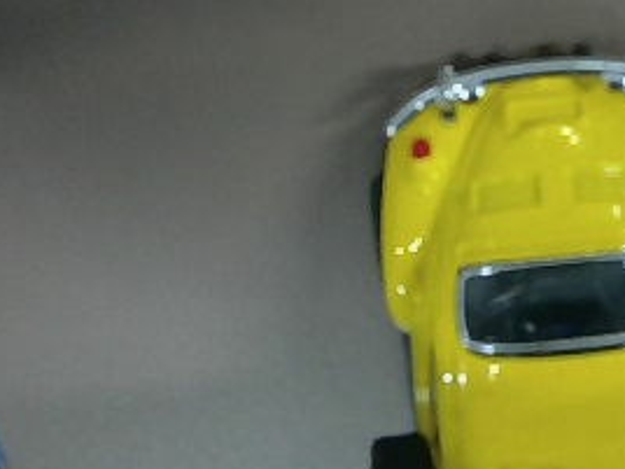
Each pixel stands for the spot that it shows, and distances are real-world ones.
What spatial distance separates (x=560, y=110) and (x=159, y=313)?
0.235 ft

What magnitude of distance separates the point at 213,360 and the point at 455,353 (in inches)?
2.06

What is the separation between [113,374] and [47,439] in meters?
0.018

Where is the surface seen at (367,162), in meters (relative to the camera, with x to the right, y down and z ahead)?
(0.008, -0.010, 0.155)

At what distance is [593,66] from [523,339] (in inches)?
1.46

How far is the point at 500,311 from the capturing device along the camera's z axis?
0.133 m

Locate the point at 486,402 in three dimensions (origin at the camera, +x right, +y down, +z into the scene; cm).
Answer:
(2.1, 2.1, 13.5)

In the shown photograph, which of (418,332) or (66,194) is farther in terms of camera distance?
(66,194)

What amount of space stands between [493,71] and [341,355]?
0.055 meters

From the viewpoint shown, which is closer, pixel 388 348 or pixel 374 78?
pixel 374 78

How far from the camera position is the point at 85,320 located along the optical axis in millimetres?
174

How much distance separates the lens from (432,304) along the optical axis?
0.136 metres

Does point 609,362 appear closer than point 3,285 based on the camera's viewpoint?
Yes

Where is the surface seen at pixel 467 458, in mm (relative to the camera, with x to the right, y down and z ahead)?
(19, 28, 138)

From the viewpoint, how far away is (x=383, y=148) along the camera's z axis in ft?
0.503

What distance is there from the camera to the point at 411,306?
0.466 ft

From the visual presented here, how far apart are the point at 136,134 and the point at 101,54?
1.2 centimetres

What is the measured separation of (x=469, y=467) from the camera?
0.452 ft

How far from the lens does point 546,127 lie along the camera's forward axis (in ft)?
0.436

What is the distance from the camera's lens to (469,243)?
133 millimetres

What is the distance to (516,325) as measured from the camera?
0.133 m
